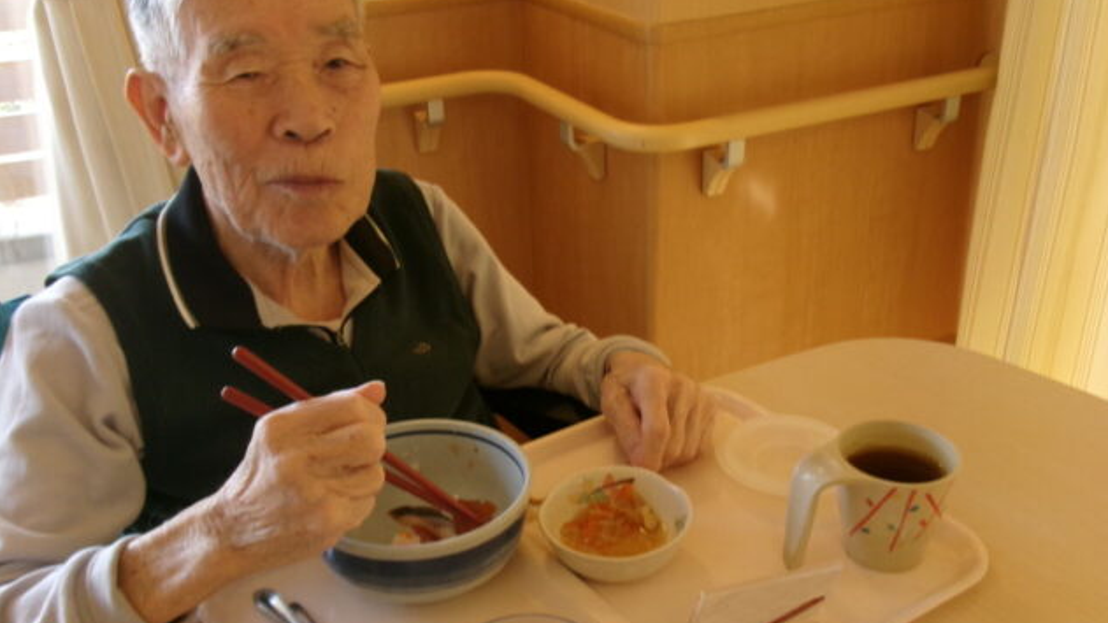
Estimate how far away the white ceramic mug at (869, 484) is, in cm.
78.7
